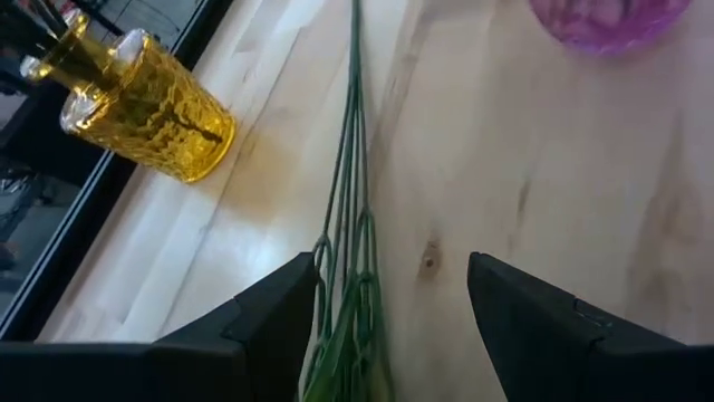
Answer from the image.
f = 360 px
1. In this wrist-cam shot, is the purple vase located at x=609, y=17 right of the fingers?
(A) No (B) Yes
B
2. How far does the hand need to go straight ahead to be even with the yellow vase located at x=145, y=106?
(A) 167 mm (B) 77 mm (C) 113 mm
C
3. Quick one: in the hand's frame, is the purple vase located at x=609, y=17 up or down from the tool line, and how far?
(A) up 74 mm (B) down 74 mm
A
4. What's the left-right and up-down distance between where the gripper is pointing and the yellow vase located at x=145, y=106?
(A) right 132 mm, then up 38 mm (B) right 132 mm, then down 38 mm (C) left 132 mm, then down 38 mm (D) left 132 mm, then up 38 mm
D
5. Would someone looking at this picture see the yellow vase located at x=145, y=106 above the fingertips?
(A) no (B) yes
B
